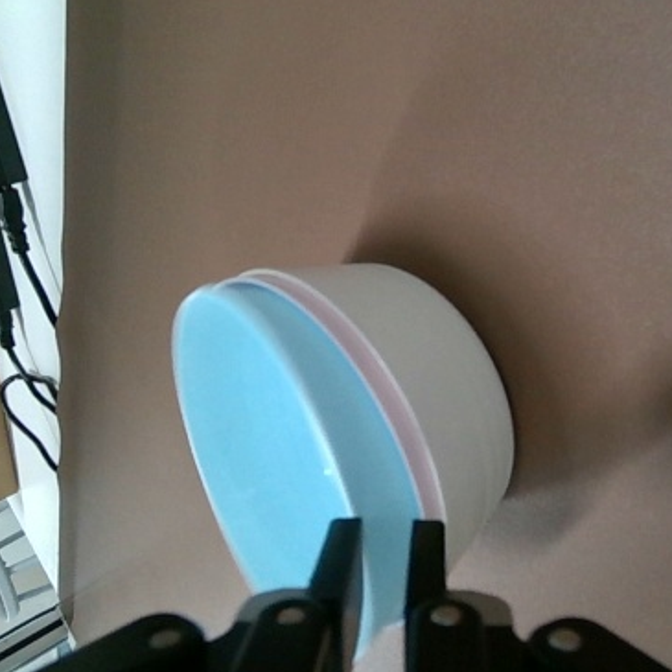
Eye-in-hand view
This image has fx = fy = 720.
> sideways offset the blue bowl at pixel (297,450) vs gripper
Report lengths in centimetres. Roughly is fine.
Just about 4 cm left.
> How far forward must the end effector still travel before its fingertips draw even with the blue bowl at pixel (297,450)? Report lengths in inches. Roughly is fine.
4 in forward.
